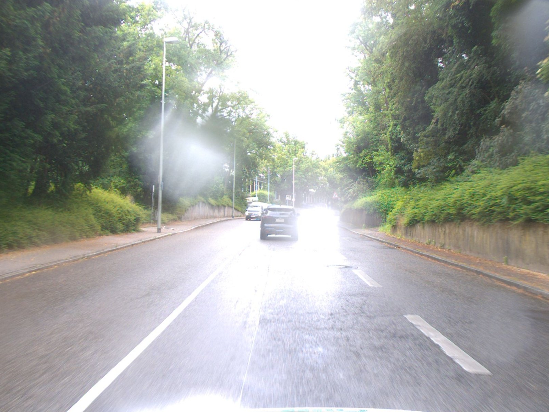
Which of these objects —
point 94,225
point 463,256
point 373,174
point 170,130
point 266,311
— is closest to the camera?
point 266,311

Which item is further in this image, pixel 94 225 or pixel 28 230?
pixel 94 225

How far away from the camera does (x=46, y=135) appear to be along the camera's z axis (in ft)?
58.0

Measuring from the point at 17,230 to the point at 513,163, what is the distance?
621 inches

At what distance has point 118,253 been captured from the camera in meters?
18.8

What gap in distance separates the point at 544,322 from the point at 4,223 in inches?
571

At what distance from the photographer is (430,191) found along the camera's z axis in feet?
79.4

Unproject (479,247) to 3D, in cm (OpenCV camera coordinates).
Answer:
(658, 125, 1757)

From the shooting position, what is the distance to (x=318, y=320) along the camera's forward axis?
7730 mm

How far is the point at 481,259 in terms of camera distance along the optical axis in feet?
55.4

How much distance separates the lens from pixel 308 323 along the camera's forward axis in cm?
755

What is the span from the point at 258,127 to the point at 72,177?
48.9m

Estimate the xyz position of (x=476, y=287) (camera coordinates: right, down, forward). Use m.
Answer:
(4.19, 1.62, 11.37)

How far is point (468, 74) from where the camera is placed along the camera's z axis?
65.3 feet

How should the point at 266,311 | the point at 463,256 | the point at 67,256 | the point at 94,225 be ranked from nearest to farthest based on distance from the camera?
the point at 266,311 < the point at 67,256 < the point at 463,256 < the point at 94,225

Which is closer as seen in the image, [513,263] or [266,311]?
[266,311]

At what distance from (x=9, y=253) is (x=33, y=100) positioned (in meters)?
4.38

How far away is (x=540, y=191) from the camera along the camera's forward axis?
13.0 metres

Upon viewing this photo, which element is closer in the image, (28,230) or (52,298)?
(52,298)

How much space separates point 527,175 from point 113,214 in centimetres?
1882

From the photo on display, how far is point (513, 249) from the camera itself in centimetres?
1496

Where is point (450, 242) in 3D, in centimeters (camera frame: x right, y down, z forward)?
(663, 130, 2066)

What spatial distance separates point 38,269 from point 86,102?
9.29 meters
